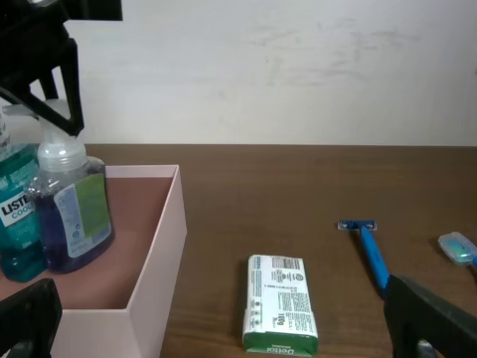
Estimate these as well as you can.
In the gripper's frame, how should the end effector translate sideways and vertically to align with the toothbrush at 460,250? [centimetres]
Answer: Aligning the claw with the toothbrush at 460,250 in the tool frame takes 25.1 centimetres to the right and 13.2 centimetres down.
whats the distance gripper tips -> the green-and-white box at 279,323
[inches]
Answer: Close to 7.0 inches.
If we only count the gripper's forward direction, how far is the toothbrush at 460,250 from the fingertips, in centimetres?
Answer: Still 19.7 centimetres.
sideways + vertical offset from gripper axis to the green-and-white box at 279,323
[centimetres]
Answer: It's 5.0 centimetres to the right and 13.4 centimetres down in the gripper's frame.
